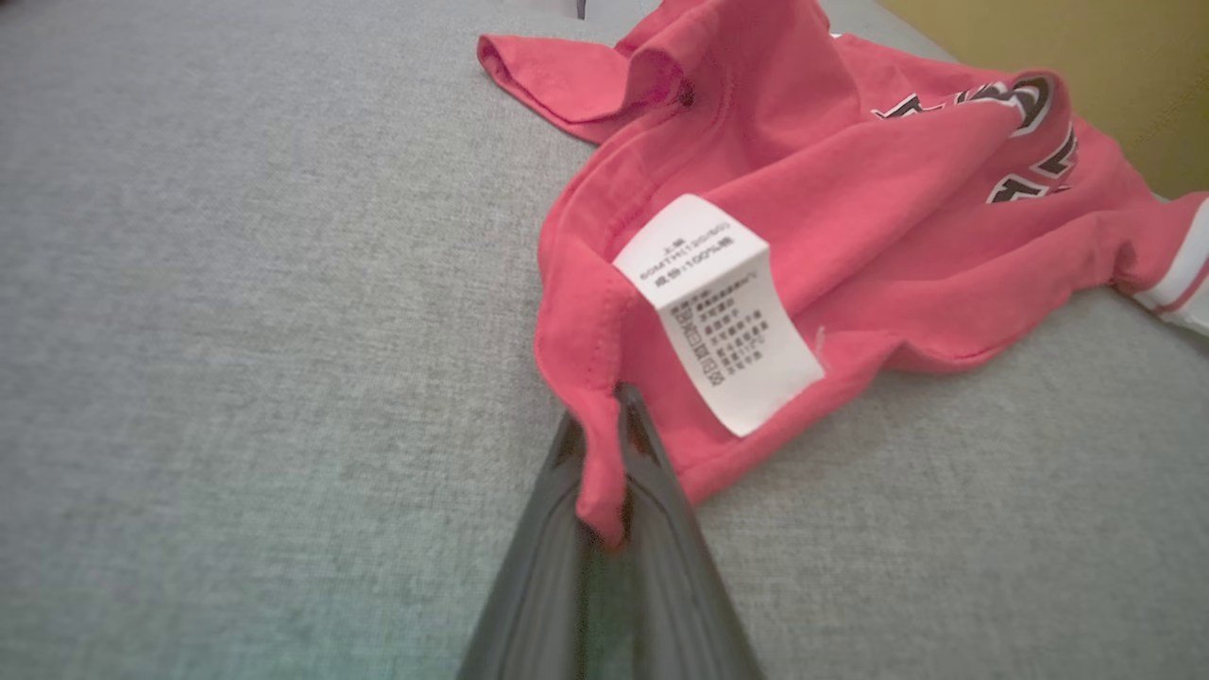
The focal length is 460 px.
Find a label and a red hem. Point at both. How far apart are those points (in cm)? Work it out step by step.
Label: pixel (717, 312), depth ≈ 9.6 cm
Red hem: pixel (605, 444), depth ≈ 8.0 cm
Difference across the image ≈ 3.4 cm
Depth difference = 9.6 - 8.0 = 1.6 cm
Distance = √(difference across the image² + depth difference²) = √(3.4² + 1.6²) = 3.8 cm
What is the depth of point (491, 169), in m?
0.14
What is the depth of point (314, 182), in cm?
12.1
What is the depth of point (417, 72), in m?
0.17
